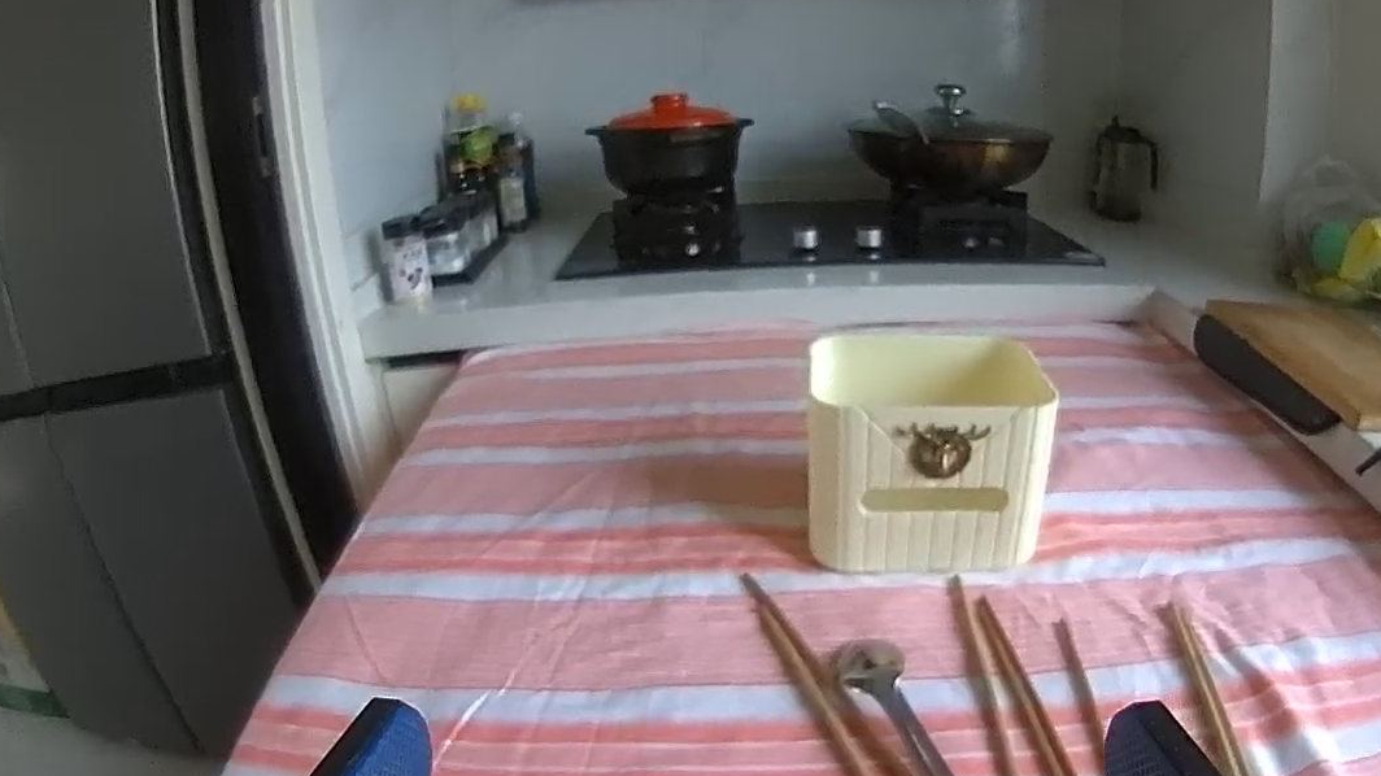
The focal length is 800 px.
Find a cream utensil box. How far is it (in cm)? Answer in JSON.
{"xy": [926, 431], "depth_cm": 48.3}
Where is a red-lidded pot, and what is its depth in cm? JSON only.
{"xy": [674, 143], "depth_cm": 104.8}
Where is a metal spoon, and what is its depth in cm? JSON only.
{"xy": [868, 665], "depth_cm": 45.5}
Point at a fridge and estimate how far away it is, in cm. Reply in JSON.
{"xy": [139, 583], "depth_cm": 100.6}
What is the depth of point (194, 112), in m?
0.686
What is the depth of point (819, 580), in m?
0.534
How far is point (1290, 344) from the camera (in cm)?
71.0
